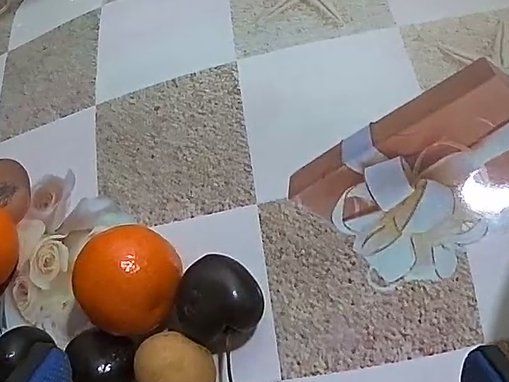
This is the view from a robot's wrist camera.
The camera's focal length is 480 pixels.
In camera coordinates, the tangerine at <124, 281> has a depth of 14.0 cm.
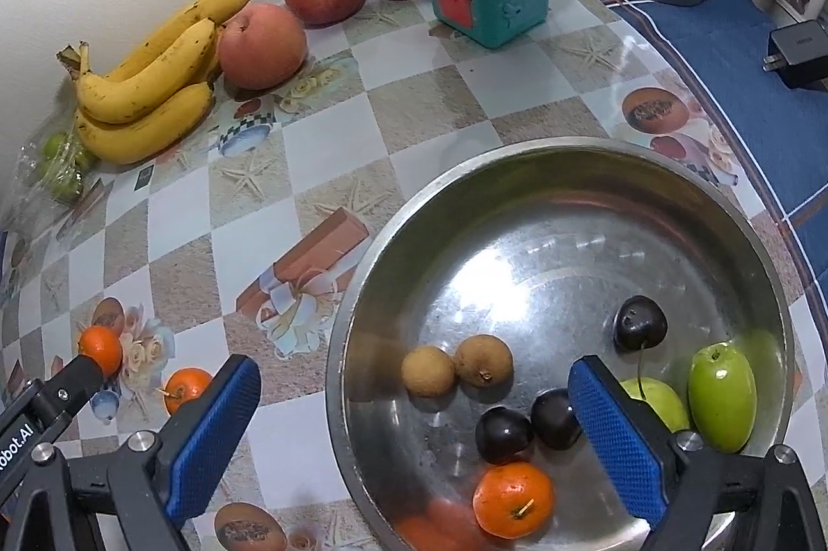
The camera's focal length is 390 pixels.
In camera coordinates, the teal box at <496, 2> has a depth of 21.4 cm.
